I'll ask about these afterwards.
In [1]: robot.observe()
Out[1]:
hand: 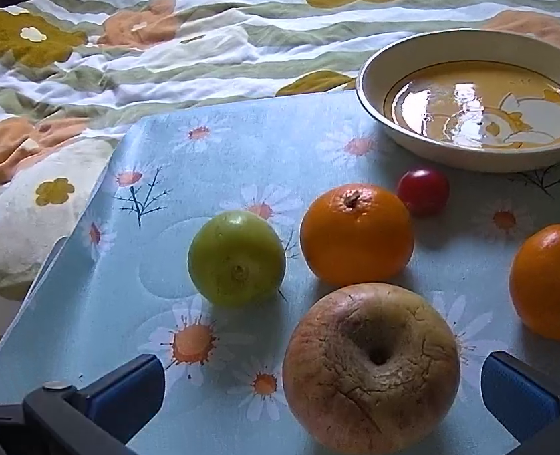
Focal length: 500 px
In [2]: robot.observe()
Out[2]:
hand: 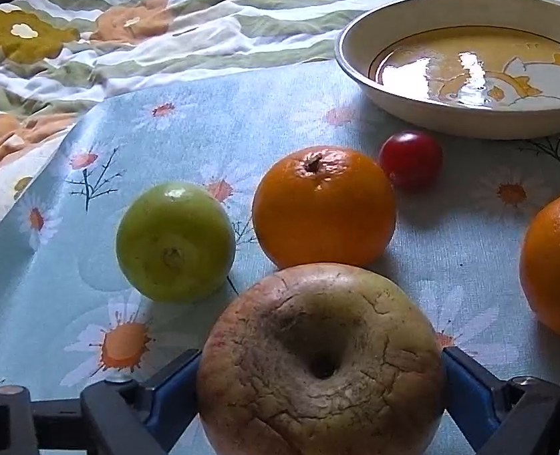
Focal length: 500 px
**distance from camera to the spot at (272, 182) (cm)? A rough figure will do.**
20 cm

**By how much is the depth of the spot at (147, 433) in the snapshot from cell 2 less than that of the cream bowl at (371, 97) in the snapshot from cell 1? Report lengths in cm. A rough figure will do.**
29 cm

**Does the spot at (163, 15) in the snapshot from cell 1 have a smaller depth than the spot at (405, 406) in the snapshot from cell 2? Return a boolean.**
false

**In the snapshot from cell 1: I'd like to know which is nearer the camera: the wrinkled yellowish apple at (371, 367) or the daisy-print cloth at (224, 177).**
the wrinkled yellowish apple

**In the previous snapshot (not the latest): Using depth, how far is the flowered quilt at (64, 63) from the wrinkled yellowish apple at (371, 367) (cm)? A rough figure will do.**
118 cm

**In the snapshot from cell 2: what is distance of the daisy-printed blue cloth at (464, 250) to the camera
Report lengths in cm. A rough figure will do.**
21 cm

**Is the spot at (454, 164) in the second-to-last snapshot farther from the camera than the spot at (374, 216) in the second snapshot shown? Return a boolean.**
true

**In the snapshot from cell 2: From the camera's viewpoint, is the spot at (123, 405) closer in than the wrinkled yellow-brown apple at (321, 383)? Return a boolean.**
true

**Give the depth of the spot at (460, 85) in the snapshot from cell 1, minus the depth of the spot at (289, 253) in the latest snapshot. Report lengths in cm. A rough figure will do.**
19 cm

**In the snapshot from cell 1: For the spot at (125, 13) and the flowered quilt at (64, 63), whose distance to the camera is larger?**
the spot at (125, 13)

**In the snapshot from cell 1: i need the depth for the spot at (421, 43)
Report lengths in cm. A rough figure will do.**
42 cm

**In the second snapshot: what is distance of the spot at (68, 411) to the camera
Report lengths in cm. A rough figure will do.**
9 cm

